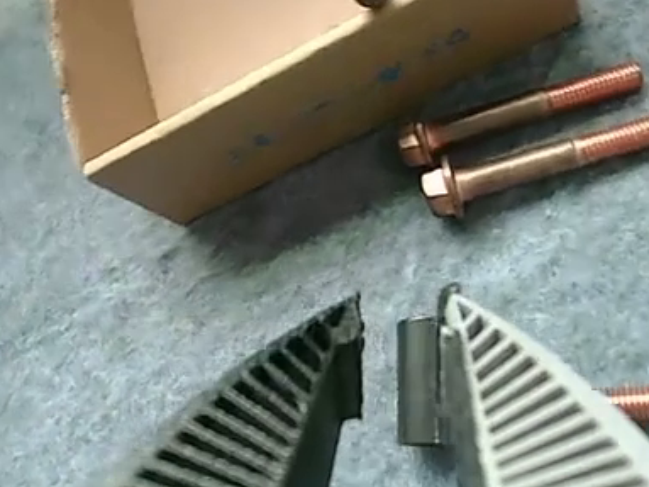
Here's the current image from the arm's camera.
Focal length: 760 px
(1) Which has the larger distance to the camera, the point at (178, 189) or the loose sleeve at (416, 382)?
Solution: The point at (178, 189)
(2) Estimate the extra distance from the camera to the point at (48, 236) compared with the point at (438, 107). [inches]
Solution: 2.1 inches
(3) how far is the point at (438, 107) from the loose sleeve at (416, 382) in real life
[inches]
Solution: 3.5 inches
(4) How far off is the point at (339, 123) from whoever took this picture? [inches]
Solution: 9.5 inches
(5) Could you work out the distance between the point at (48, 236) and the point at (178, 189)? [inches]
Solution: 3.0 inches
